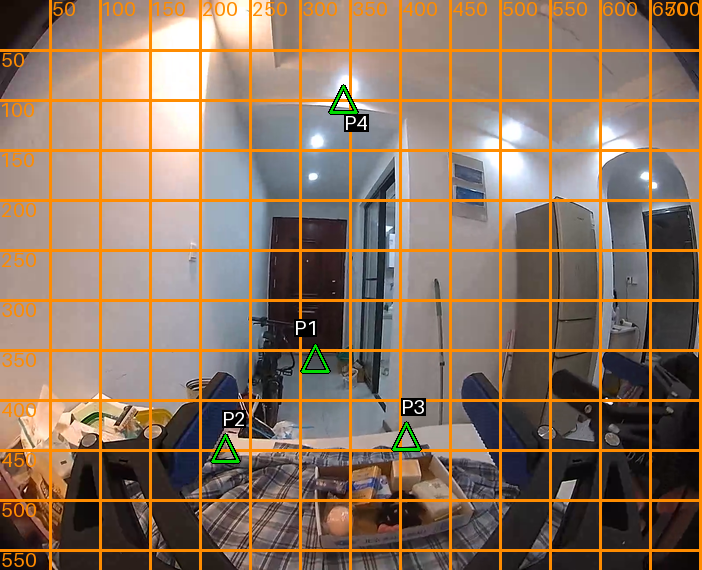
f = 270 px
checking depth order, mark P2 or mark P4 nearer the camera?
Mark P2.
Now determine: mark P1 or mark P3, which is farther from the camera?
Mark P1.
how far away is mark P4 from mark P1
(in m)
3.37 metres.
